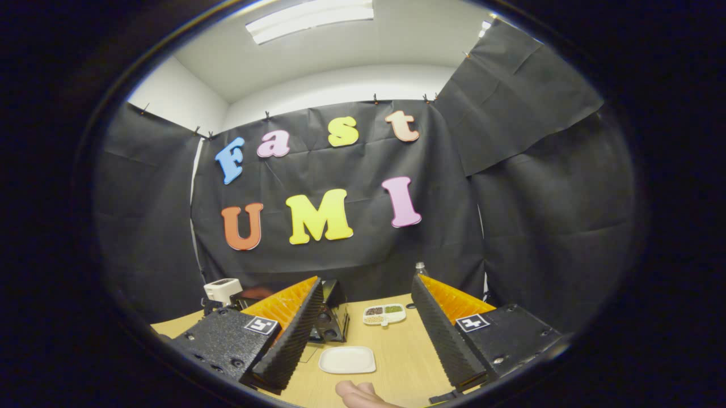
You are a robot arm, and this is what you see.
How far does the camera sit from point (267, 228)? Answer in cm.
91.8
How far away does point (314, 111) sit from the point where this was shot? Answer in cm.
110.9
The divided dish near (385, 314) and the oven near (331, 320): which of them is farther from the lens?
divided dish
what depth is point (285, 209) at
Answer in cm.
95.5
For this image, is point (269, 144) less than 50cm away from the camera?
no
